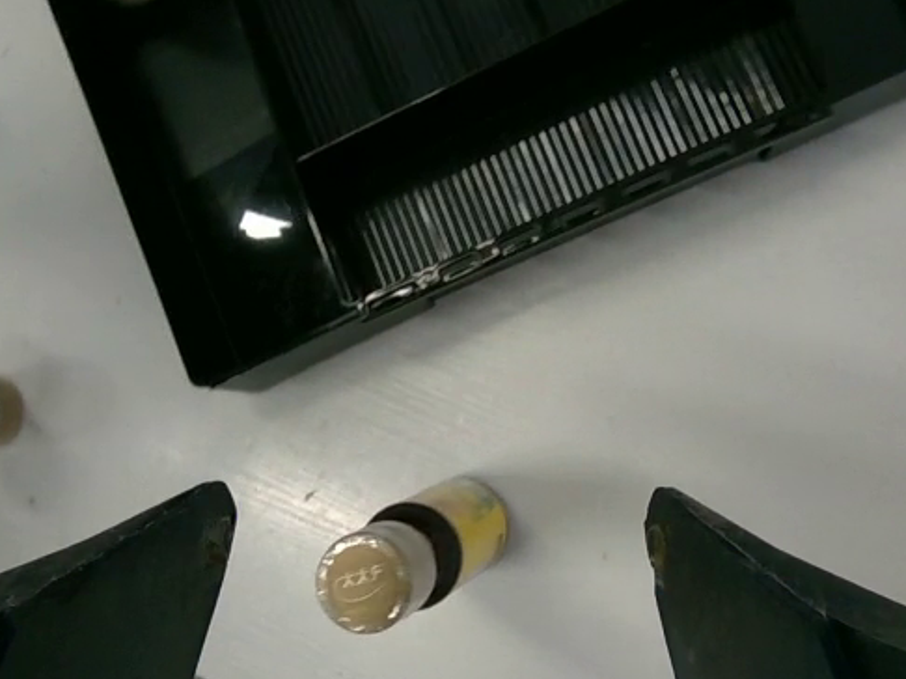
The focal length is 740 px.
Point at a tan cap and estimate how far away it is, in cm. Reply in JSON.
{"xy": [375, 579], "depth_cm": 20.0}
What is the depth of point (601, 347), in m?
0.341
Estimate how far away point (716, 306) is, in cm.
33.1
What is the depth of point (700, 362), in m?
0.332
